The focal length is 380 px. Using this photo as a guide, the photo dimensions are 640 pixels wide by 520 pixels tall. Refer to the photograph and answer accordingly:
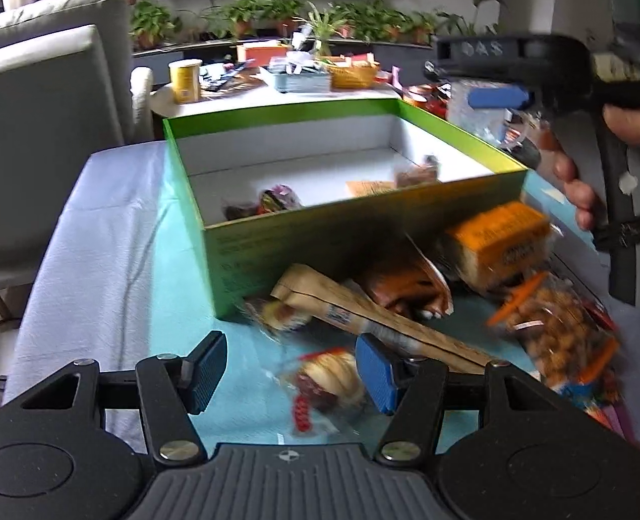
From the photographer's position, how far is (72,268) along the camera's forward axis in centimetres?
25.7

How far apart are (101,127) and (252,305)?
52.0 cm

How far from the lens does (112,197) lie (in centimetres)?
34.3

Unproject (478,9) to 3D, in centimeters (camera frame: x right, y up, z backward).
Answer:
(149.6, 223.8, -265.9)

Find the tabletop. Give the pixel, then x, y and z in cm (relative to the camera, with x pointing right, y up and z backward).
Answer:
(107,267), at (-16.6, -0.7, -26.2)

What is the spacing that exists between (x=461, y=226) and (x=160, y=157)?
35.2cm

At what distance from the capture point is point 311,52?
1265mm

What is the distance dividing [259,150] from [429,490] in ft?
1.281

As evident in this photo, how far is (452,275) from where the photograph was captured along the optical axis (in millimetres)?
245

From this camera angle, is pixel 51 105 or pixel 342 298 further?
pixel 51 105

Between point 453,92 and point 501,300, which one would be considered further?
point 453,92

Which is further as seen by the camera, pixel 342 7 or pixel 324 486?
pixel 342 7

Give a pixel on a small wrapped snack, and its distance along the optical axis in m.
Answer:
(330,386), 0.183 m

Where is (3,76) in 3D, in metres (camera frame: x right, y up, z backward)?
(-0.446, 0.265, -0.348)

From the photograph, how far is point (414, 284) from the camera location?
0.226m

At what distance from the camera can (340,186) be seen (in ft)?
1.247

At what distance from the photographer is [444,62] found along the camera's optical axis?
0.174 metres

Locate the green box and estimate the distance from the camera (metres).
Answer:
[339, 237], 0.237 metres

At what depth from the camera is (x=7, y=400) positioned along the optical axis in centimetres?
15.8

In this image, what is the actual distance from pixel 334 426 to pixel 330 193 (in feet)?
0.792
